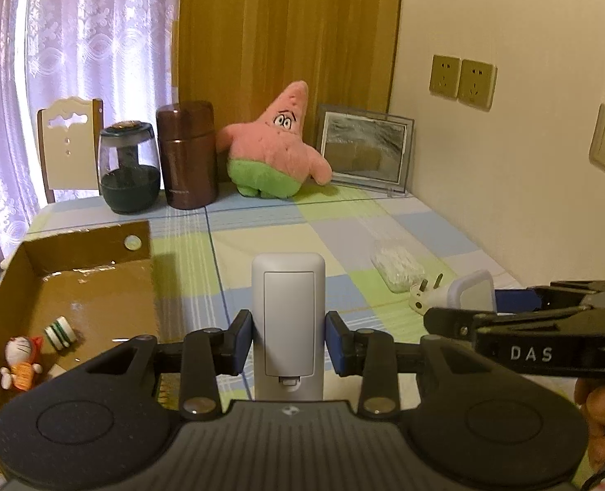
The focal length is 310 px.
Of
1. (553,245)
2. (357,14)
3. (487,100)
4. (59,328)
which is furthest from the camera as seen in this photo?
(357,14)

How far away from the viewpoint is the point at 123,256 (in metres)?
0.391

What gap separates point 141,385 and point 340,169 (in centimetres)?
65.2

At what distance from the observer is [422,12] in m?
0.503

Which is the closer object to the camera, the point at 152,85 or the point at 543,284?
the point at 543,284

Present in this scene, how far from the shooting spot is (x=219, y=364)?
3.91 inches

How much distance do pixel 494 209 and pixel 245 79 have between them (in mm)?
543

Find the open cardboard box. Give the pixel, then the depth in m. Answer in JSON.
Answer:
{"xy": [80, 244], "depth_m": 0.352}

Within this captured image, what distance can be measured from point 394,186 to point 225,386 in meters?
0.552

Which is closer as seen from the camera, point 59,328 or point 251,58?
point 59,328

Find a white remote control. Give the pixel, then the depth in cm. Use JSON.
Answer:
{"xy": [288, 311], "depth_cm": 13.6}

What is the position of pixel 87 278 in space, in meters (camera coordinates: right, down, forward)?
(-0.302, 0.047, 0.355)

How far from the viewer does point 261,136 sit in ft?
1.761

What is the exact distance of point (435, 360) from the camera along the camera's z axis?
0.079 meters

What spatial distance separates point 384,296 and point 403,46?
595 millimetres

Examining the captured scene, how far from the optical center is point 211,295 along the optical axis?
0.373 metres

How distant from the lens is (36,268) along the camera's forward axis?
0.326 m

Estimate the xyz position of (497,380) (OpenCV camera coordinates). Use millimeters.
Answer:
(51, 35, 62)

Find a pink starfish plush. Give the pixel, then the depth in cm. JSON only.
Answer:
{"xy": [276, 146], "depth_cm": 53.3}

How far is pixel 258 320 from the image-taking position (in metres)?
0.135

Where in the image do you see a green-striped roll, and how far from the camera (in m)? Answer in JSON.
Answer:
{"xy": [60, 331], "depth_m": 0.246}
